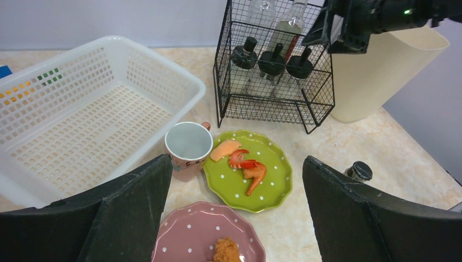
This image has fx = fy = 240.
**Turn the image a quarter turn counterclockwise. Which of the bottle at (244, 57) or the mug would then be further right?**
the mug

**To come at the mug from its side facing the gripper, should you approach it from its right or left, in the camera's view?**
right

